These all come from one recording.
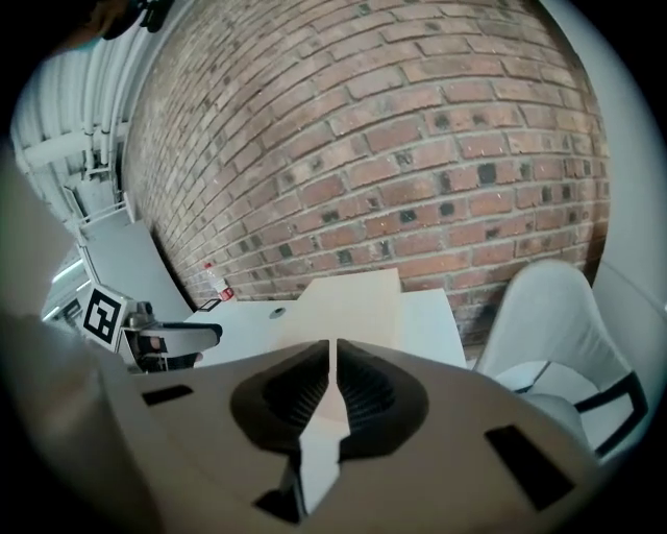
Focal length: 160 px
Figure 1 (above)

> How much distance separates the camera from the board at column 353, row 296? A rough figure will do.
331 mm
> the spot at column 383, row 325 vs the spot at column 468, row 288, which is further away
the spot at column 468, row 288
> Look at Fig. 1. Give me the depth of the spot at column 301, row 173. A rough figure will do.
342 mm
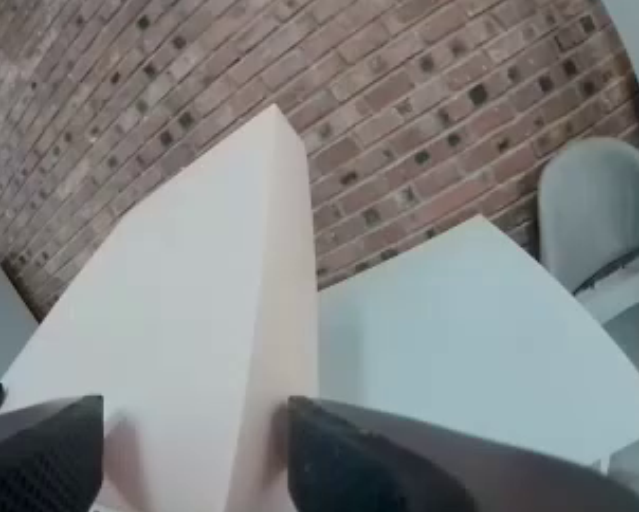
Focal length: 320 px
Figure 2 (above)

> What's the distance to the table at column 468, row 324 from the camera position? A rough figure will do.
535 mm
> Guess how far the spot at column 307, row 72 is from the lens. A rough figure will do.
707 mm
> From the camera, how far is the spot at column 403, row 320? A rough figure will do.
627 mm
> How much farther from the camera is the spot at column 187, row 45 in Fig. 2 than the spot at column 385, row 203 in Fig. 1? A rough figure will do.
359 mm
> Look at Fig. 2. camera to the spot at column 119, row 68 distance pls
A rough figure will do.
687 mm
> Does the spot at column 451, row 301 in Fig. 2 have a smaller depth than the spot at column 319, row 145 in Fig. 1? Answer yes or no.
no
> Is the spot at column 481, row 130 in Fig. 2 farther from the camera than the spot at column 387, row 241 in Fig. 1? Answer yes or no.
yes
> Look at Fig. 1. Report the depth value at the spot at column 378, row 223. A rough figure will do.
340 mm
